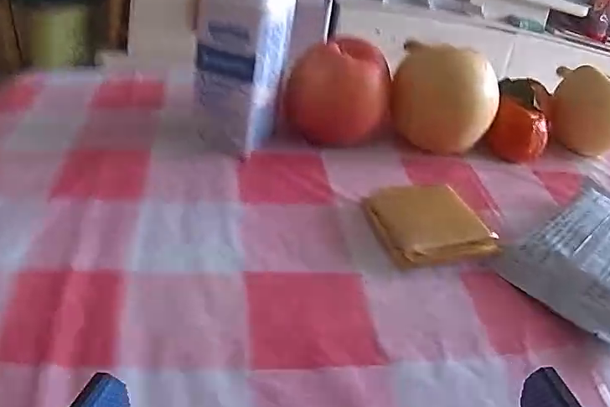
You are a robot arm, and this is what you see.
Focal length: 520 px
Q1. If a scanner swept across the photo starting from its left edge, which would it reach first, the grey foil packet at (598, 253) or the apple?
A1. The apple

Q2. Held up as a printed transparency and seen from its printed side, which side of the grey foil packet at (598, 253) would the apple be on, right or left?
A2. Left

